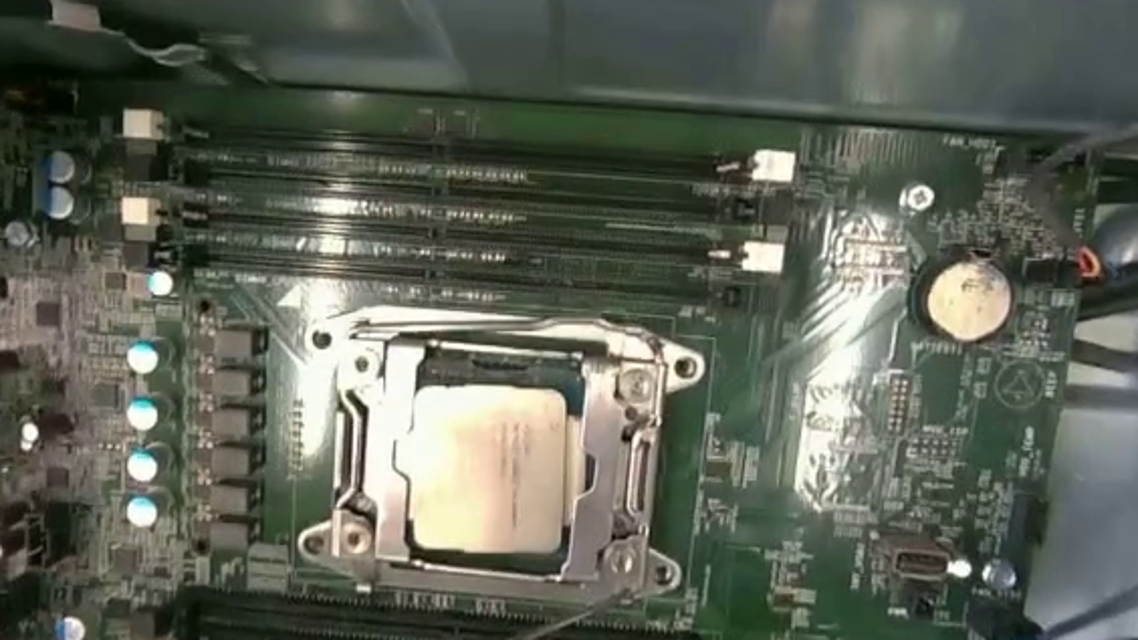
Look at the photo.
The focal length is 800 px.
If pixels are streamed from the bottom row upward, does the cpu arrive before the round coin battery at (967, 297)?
yes
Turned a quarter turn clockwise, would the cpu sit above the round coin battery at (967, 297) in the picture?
yes
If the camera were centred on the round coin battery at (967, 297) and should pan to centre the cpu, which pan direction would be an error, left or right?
right
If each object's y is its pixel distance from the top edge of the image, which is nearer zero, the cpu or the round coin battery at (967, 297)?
the round coin battery
